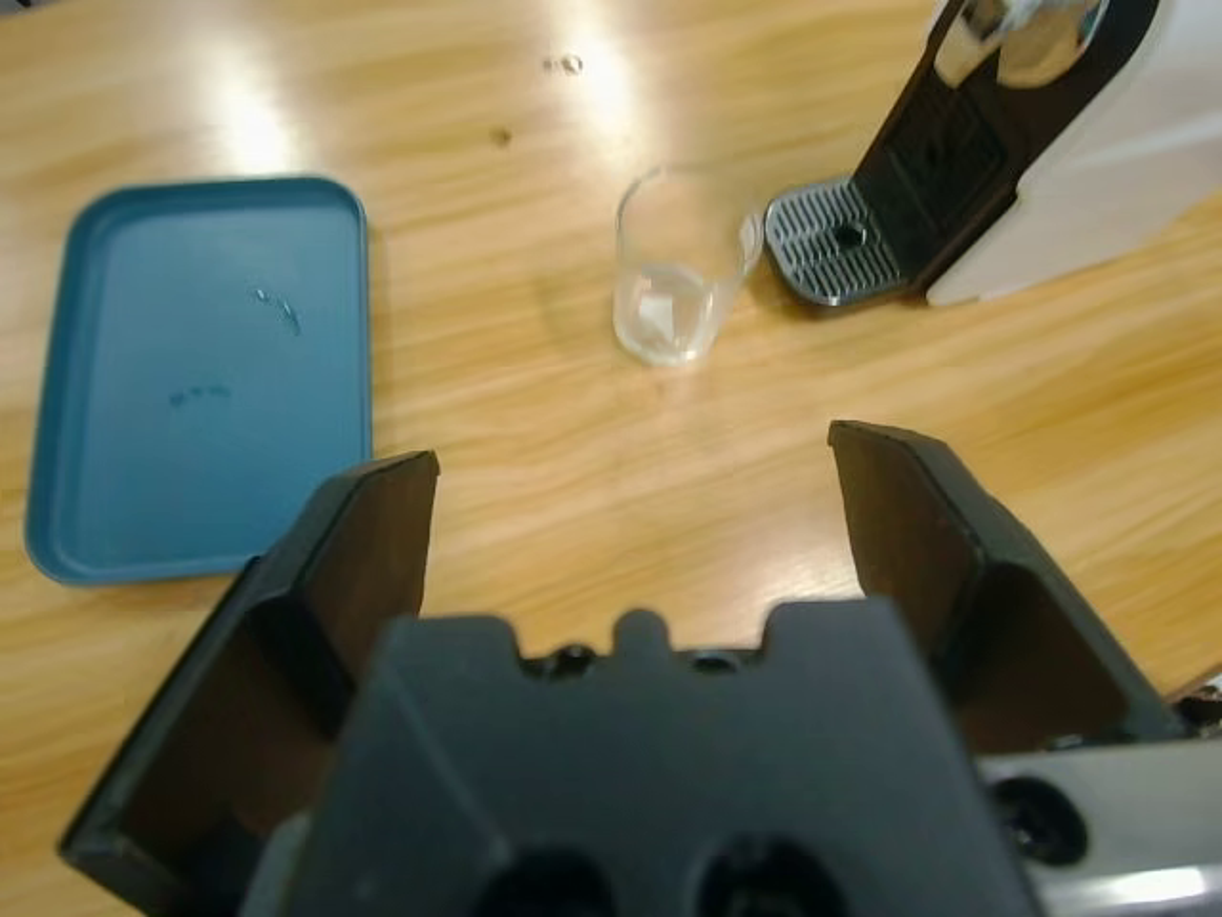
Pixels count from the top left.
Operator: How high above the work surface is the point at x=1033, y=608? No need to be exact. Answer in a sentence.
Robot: Measured up from the work surface, the point at x=1033, y=608 is at 24 cm.
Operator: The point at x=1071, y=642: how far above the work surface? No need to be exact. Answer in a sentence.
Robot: Relative to the work surface, the height of the point at x=1071, y=642 is 25 cm.
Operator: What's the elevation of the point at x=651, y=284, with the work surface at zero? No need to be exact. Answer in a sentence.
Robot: Relative to the work surface, the height of the point at x=651, y=284 is 7 cm.
